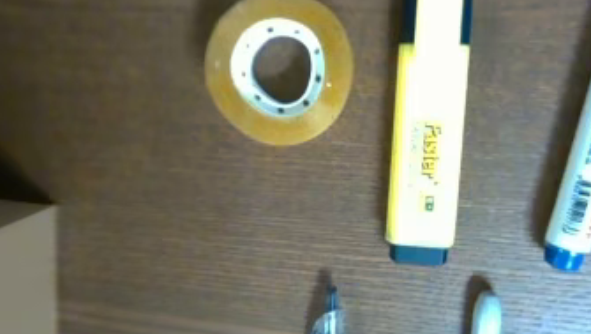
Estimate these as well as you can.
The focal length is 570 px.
what depth is the spot at pixel [482, 283] at
[centimetres]
about 23.6 centimeters
what depth is the spot at pixel [270, 52] at
[centimetres]
about 23.0 centimeters
what depth is the spot at pixel [350, 174] at
[centimetres]
about 23.5 centimeters
what depth is the spot at pixel [445, 94] at
[centimetres]
about 21.0 centimeters
what depth is the spot at pixel [563, 204] at
[centimetres]
about 21.4 centimeters
